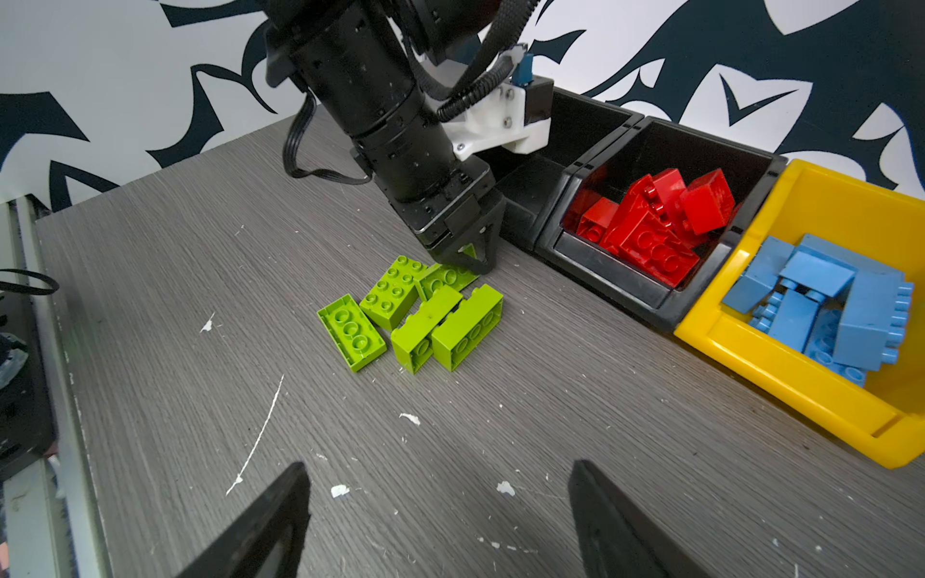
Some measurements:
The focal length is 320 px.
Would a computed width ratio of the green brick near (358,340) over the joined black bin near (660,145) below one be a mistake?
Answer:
no
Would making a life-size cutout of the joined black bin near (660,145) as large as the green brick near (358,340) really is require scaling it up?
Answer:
no
